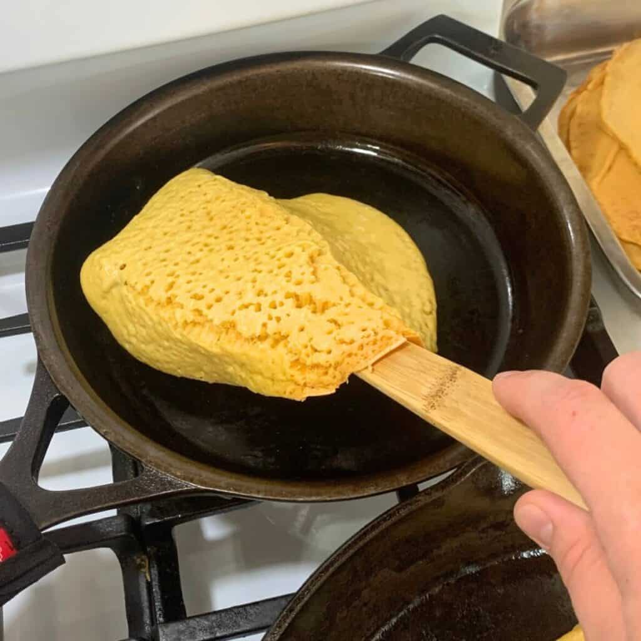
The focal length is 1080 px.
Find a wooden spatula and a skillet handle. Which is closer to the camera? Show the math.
Wooden spatula: at (468, 414), depth ≈ 44.6 cm
Skillet handle: at (489, 58), depth ≈ 57.1 cm
Comparison: 44.6 < 57.1
Answer: wooden spatula
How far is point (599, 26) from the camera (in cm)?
68.6
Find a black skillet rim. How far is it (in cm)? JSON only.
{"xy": [245, 482], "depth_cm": 47.4}
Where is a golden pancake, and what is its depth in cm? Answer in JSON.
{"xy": [244, 290], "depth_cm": 50.6}
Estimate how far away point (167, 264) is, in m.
0.52
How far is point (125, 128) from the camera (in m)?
0.56
